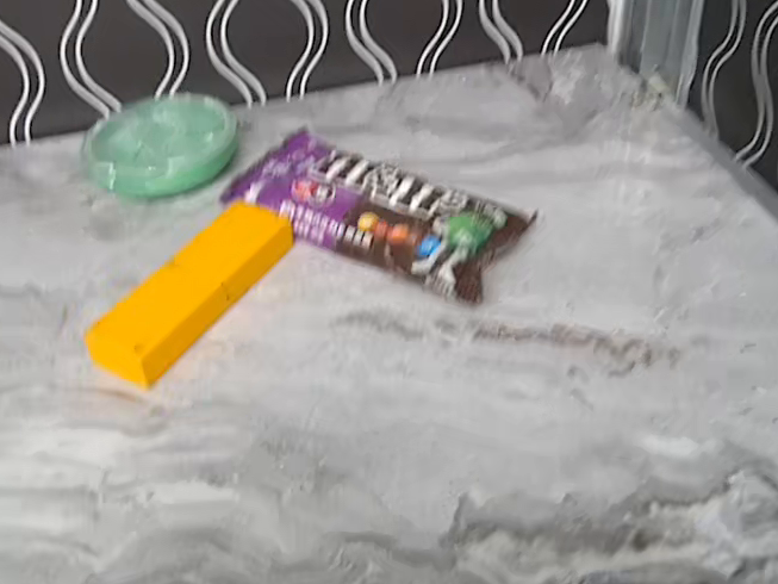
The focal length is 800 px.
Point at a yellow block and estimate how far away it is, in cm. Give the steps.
Location: (193, 296)
Opposite edges: (106, 372), (269, 209)
Apparent size = √((269 − 106)² + (372 − 209)²) = 231 px
Actual size ≈ 9.1 cm
Depth = focal length × actual size / apparent size = 800 × 9.1 / 231 = 31.5 cm
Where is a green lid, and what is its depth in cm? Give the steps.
Location: (157, 148)
Opposite edges: (82, 164), (239, 131)
Apparent size = √((239 − 82)² + (164 − 131)²) = 160 px
Actual size ≈ 7.4 cm
Depth = focal length × actual size / apparent size = 800 × 7.4 / 160 = 37.0 cm
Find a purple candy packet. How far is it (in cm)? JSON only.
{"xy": [387, 202], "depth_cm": 33.4}
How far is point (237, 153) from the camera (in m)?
0.39
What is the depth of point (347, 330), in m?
0.30
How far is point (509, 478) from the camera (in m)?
0.25
